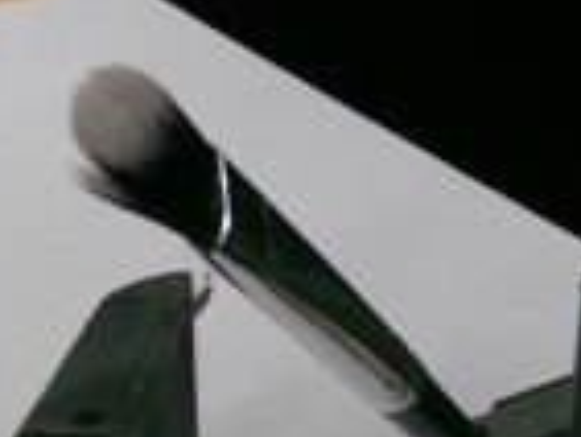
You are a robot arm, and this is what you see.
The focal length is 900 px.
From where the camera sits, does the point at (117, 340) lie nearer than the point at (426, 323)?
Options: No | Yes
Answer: Yes
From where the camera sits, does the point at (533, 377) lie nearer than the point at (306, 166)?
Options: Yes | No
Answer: Yes
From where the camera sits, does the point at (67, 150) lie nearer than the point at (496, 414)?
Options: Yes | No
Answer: No
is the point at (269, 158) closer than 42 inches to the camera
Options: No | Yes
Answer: Yes
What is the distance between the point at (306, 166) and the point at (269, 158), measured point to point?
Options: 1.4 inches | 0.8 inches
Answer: 0.8 inches
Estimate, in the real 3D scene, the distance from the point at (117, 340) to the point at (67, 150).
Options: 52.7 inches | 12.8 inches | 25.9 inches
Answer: 12.8 inches
